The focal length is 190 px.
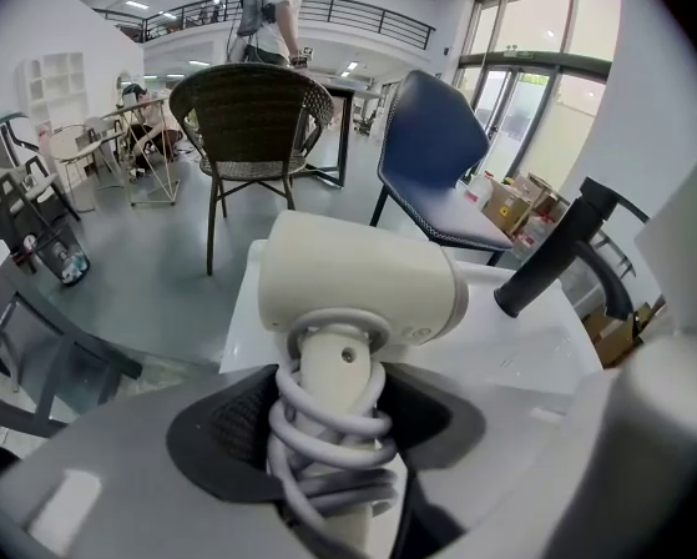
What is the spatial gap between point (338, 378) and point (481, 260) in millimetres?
1593

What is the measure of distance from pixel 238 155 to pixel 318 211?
75.8 centimetres

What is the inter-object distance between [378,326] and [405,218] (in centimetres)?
143.4

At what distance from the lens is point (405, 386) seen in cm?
7.1

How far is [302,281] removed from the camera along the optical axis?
80mm

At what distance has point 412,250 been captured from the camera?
0.096m

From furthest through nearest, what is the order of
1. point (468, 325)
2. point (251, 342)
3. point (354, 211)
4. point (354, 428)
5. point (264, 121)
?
1. point (354, 211)
2. point (264, 121)
3. point (468, 325)
4. point (251, 342)
5. point (354, 428)

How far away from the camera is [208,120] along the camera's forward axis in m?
0.303

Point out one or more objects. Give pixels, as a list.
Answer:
- black faucet (559, 260)
- counter (521, 349)

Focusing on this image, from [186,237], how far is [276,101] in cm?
80.2

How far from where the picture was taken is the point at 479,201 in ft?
5.564

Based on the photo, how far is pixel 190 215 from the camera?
84.4 cm

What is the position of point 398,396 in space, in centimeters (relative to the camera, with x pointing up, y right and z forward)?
(-5.0, 2.2, 7.3)

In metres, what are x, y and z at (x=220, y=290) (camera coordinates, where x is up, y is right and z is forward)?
(-0.045, -0.495, 0.630)

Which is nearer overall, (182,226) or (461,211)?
(461,211)

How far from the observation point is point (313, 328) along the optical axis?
0.085 m

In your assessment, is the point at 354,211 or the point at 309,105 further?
the point at 354,211

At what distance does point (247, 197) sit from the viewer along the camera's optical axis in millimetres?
1071
